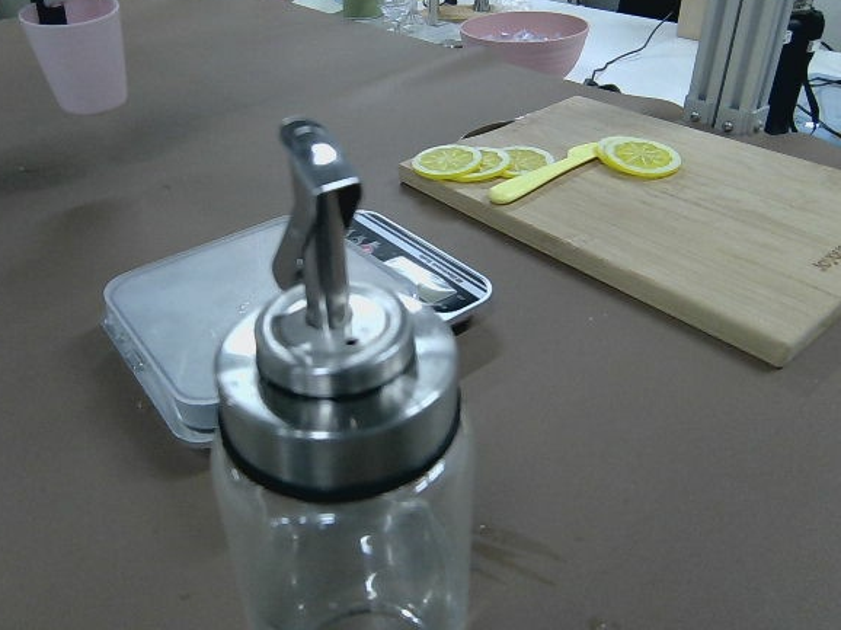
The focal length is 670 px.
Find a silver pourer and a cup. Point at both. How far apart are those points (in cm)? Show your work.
Silver pourer: pixel (338, 376), depth ≈ 12.7 cm
Cup: pixel (79, 54), depth ≈ 57.0 cm
Difference across the image ≈ 32.2 cm
Depth difference = 57.0 − 12.7 = 44.3 cm
Distance = √(difference across the image² + depth difference²) = √(32.2² + 44.3²) = 54.8 cm
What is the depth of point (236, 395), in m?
0.134
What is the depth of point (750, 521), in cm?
28.7
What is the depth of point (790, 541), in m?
0.278
